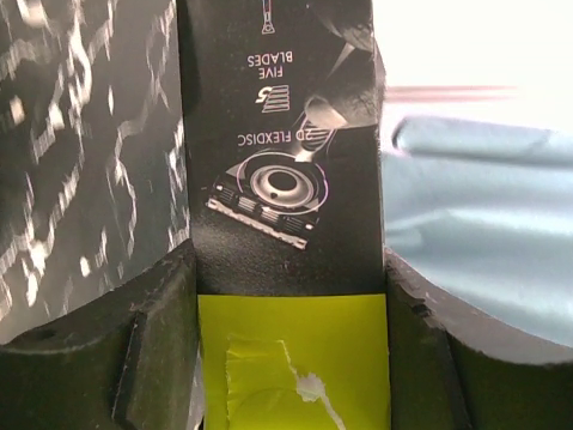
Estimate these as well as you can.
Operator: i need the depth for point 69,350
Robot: Around 2.6 inches.
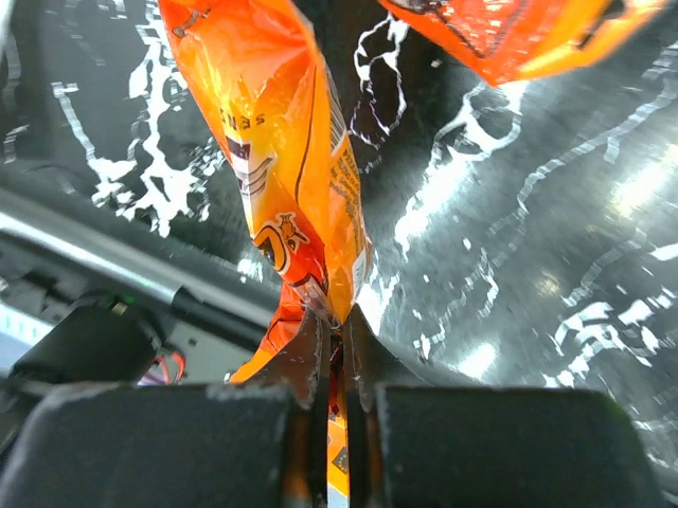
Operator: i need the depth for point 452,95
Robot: Around 6.7 inches.
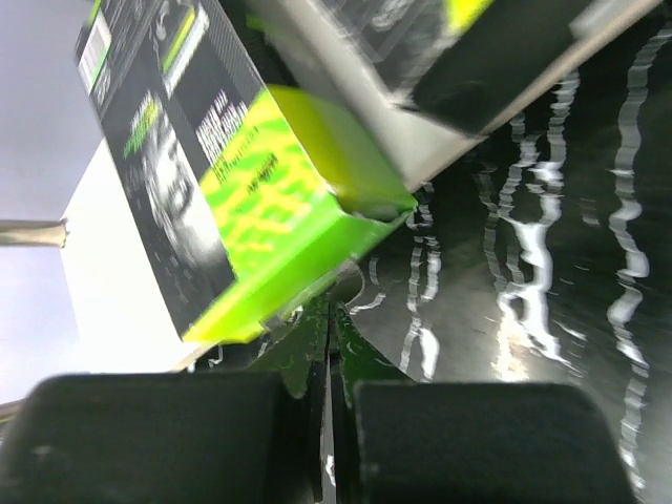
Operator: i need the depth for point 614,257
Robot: Around 6.8 inches.
